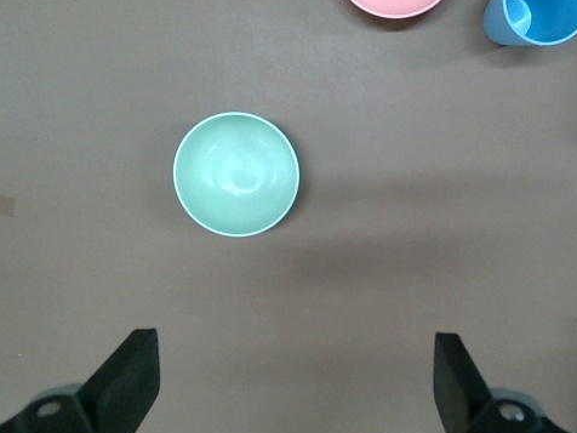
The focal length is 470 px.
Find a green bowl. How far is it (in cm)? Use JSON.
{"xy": [235, 170], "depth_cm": 55.0}
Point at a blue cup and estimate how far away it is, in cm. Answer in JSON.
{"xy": [542, 5], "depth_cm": 49.9}
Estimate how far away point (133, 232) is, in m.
0.57
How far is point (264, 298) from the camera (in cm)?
57.5
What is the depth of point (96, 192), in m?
0.56
